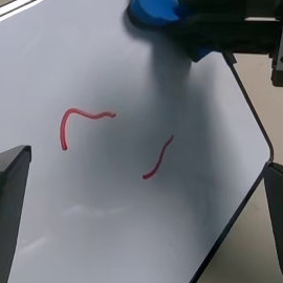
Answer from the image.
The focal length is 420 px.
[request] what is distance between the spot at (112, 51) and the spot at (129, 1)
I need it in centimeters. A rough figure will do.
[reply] 5 cm
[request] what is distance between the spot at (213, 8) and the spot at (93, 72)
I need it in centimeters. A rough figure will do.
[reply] 10 cm
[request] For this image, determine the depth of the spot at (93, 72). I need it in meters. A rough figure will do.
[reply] 0.27 m
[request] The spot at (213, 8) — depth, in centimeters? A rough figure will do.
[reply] 29 cm
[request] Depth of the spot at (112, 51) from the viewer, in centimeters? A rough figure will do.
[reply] 29 cm
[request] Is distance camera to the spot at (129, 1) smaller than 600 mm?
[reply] yes
